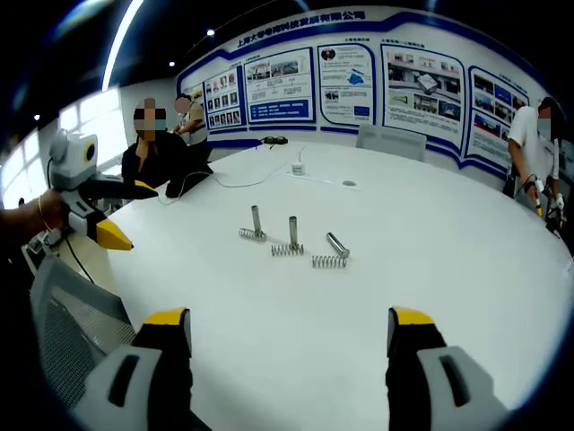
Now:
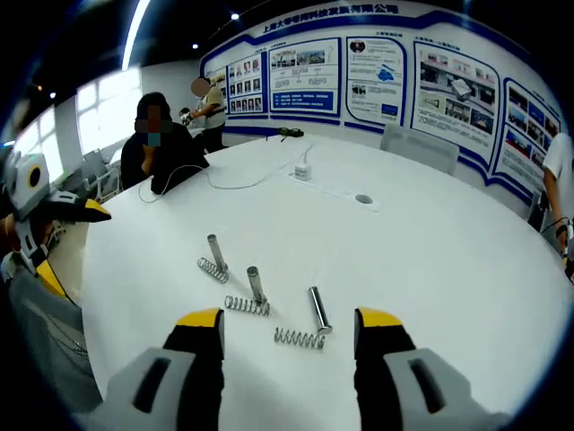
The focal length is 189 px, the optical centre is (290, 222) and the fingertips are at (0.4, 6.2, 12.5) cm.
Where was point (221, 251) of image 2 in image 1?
[259, 219]
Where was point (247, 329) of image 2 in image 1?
[291, 263]
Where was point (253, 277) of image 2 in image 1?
[292, 223]
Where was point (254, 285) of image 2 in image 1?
[292, 233]
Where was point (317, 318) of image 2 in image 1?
[338, 249]
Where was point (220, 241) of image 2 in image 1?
[259, 211]
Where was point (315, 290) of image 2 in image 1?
[331, 234]
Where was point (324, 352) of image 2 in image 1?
[347, 270]
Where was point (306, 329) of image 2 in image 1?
[332, 254]
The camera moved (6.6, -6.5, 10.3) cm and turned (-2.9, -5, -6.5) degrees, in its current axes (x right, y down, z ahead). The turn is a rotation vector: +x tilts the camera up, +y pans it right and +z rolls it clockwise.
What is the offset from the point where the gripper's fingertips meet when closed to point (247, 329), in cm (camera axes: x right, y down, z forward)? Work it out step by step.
Match in image 1: (291, 263)
Lens distortion: too large to triangulate
Depth ~ 17.8 cm
Right of the camera ~ -4.6 cm
Down from the camera ~ 11.6 cm
From the fingertips = (right, down, depth) - fingertips = (-4.6, 11.6, 17.8) - (0.4, 6.2, 12.5) = (-5.0, 5.4, 5.3) cm
Between the fingers? no
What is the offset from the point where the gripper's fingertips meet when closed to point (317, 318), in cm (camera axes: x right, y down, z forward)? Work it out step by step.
Match in image 1: (338, 249)
Lens distortion: too large to triangulate
Depth ~ 18.2 cm
Right of the camera ~ 2.9 cm
Down from the camera ~ 10.3 cm
From the fingertips = (right, down, depth) - fingertips = (2.9, 10.3, 18.2) - (0.4, 6.2, 12.5) = (2.5, 4.1, 5.7) cm
Between the fingers? no
